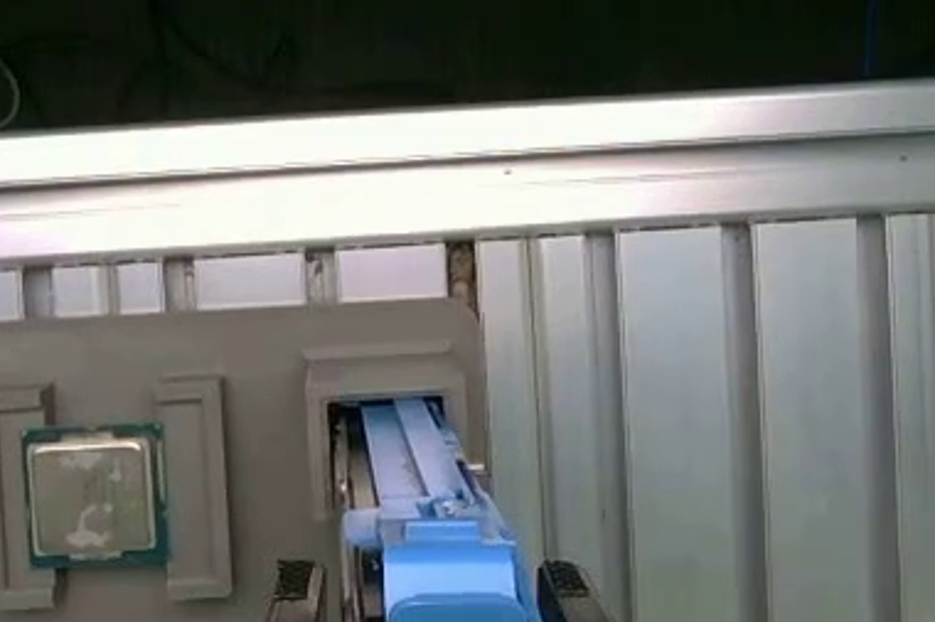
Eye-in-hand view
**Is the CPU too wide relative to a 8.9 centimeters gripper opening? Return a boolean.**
False

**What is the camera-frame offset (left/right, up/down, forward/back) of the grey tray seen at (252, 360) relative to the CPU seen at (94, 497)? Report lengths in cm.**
Right: 4.0 centimeters, up: 3.5 centimeters, forward: 1.3 centimeters

